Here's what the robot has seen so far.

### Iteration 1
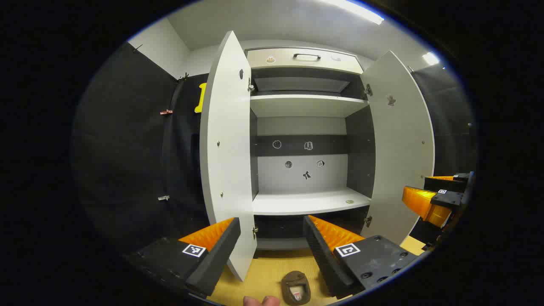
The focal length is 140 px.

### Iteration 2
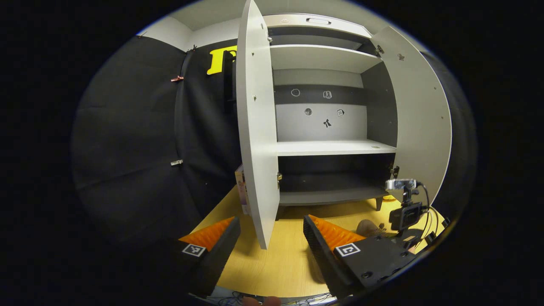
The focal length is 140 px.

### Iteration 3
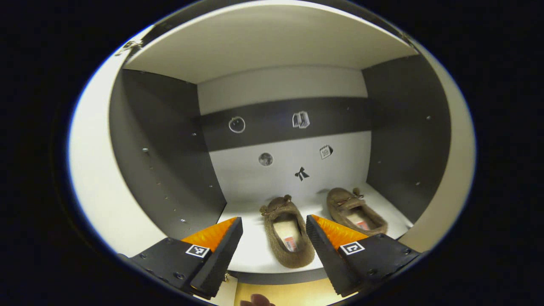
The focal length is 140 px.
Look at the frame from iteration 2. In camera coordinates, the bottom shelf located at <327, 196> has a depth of 43.5 centimeters.
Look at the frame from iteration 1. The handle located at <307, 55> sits 45.4 centimeters from the camera.
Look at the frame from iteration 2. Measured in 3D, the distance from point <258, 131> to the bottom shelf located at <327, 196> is 37.9 centimeters.
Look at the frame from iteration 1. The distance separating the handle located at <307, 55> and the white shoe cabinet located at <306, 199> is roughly 73.9 centimeters.
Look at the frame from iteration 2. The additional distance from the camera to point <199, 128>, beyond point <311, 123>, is 22.9 centimeters.
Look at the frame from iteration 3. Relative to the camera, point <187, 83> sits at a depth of 25.2 centimeters.
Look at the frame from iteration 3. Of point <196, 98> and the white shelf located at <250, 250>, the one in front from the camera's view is the white shelf located at <250, 250>.
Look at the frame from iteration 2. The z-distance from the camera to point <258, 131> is 21.1 centimeters.
